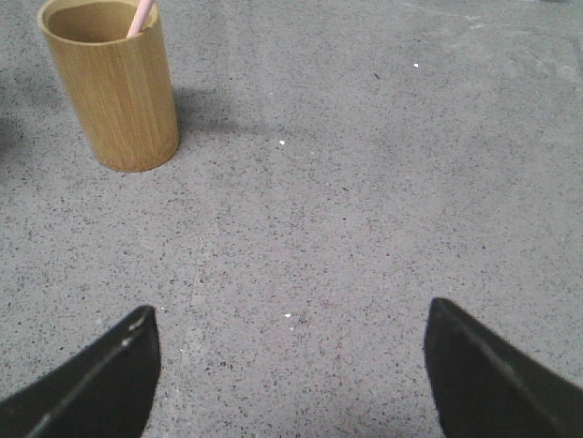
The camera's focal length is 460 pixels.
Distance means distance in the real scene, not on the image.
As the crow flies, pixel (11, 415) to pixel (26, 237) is 0.340 m.
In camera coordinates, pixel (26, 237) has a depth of 0.366 m.
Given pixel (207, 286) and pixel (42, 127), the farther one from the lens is pixel (42, 127).
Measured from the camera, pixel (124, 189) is 0.401 m away.
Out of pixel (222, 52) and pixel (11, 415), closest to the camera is pixel (11, 415).
